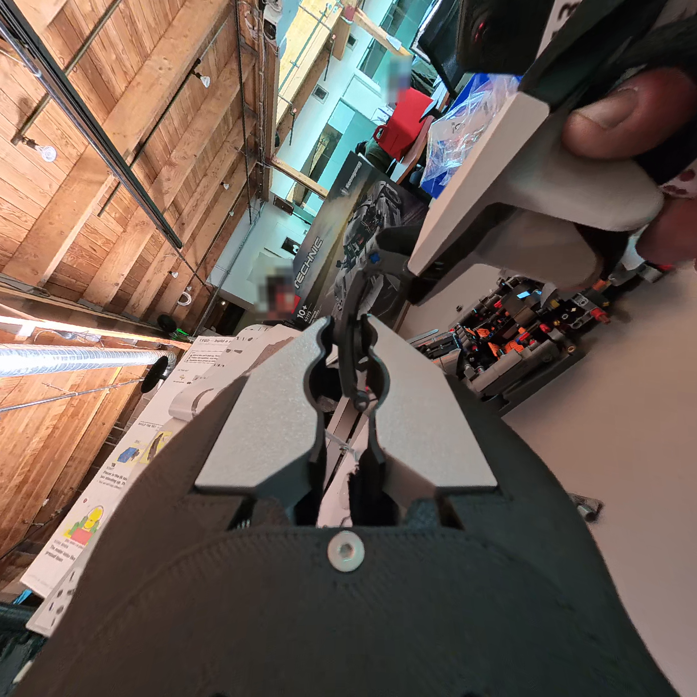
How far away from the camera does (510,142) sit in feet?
0.315

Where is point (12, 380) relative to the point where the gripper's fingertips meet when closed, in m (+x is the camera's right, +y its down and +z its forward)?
(-3.827, 0.381, 3.179)

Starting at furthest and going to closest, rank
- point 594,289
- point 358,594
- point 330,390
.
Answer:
point 330,390
point 594,289
point 358,594

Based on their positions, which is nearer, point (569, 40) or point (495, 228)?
point (569, 40)

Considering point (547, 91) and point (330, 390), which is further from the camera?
point (330, 390)

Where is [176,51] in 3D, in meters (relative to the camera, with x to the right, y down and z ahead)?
(-1.843, -3.193, 3.142)

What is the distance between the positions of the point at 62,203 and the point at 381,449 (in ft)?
13.685

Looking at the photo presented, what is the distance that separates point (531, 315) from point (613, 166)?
18.6 centimetres

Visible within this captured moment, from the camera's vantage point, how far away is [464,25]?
0.522ft

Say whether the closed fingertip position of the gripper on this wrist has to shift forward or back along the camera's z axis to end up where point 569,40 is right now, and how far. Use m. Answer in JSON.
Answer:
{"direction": "back", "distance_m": 0.063}

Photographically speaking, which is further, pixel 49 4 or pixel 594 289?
pixel 49 4

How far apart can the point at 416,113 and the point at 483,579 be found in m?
3.098

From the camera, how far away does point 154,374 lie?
2.908m

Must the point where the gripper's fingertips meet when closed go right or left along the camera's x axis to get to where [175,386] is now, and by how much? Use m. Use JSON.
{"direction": "left", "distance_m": 0.328}

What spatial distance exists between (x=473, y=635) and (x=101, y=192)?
4.170 metres

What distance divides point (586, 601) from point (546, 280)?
0.393 ft

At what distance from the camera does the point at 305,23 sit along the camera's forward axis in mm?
4883

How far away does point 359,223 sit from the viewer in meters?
0.638

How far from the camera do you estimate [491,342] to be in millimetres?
308

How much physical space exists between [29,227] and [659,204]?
165.65 inches

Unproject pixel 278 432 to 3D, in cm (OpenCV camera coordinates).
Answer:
(-1.8, 2.2, 7.5)

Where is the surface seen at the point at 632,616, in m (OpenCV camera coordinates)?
(0.152, 0.143, 0.156)

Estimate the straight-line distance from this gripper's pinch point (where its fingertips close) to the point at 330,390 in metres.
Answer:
0.851

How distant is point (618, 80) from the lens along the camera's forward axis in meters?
0.091

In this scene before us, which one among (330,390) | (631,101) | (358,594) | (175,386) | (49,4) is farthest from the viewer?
(49,4)

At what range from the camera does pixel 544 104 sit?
91 millimetres

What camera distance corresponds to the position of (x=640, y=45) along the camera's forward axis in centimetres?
8.4
